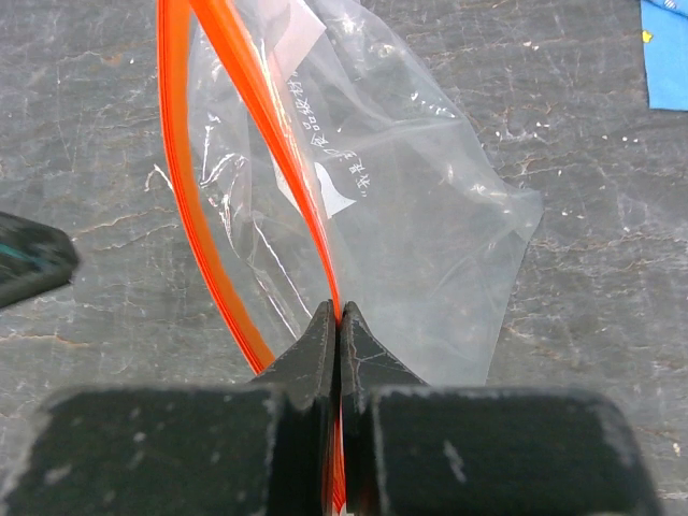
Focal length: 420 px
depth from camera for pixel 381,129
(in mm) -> 327 mm
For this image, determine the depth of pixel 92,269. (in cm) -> 32 cm
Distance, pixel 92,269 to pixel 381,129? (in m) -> 0.25 m
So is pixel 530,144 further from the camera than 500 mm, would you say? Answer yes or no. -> no
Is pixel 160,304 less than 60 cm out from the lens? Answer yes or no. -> yes
